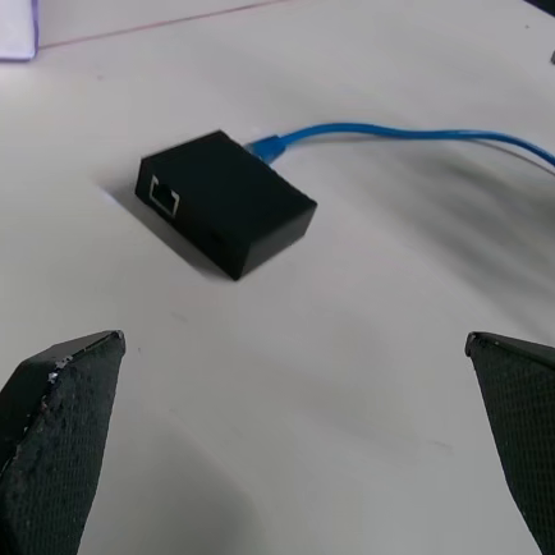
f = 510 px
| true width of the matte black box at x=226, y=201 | 5.7 cm. |
